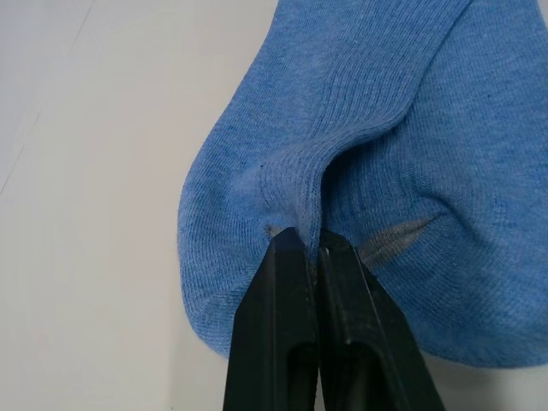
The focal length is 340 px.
Query: Estimate the distance between the camera and the spot at pixel (500, 289). Answer in centimeters. No need to be exact.
Result: Around 8 centimetres.
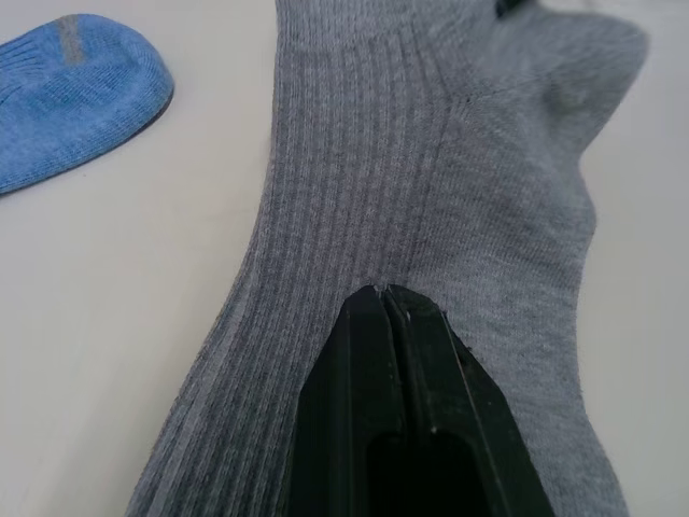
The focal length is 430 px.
Query: Estimate the distance between the camera and the spot at pixel (46, 455). Answer in centimeters. No need to be exact.
Result: Around 9 centimetres.
